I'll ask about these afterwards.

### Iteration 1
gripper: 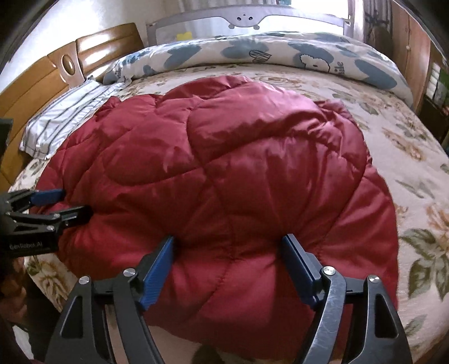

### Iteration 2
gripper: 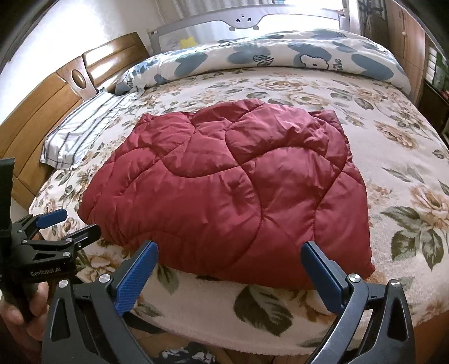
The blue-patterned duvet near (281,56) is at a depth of 631 mm.
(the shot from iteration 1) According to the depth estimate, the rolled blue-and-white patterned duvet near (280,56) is 587 mm from the camera.
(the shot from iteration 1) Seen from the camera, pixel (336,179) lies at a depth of 114 mm.
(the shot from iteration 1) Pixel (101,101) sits 640 mm from the camera.
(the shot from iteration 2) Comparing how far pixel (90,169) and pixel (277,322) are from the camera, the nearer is pixel (277,322).
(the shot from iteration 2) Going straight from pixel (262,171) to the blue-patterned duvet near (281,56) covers 814 mm.
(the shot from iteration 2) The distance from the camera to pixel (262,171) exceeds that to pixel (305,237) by 37 mm.
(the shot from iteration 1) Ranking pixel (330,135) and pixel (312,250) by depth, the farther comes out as pixel (330,135).
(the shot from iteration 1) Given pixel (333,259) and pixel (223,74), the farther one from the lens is pixel (223,74).
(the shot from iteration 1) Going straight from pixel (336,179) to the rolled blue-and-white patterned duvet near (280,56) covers 794 mm.
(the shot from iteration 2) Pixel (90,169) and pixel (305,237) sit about 702 mm from each other.
